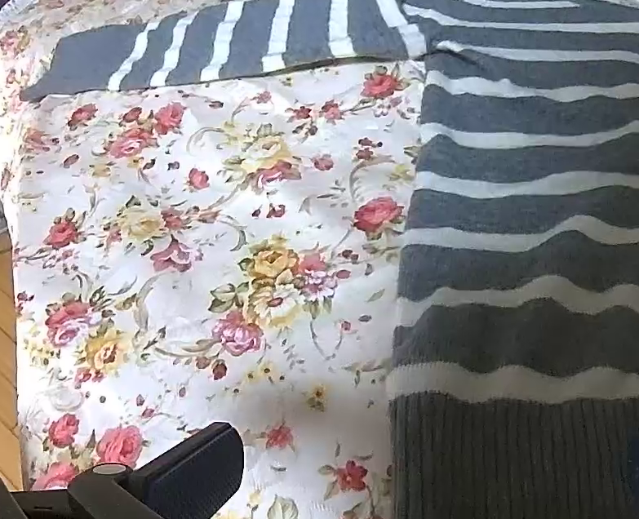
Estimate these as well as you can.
Comparing the surface at (529,196) and the surface at (437,330), the more distant object is the surface at (529,196).
In this photo, of the surface at (286,361) and the surface at (190,2), the one closer to the camera is the surface at (286,361).
The real-world distance between the surface at (95,309) and the surface at (437,330) is approximately 16.5 centimetres.
The depth of the surface at (467,87) minus the depth of the surface at (95,309) comes out to 4.8 centimetres.
The z-distance from the camera to the surface at (613,215) is 24.4 centimetres.
The vector from the surface at (190,2) to the surface at (467,87) has a length of 28.9 centimetres.
Between the surface at (286,361) and the surface at (529,196), the distance is 13.5 centimetres.
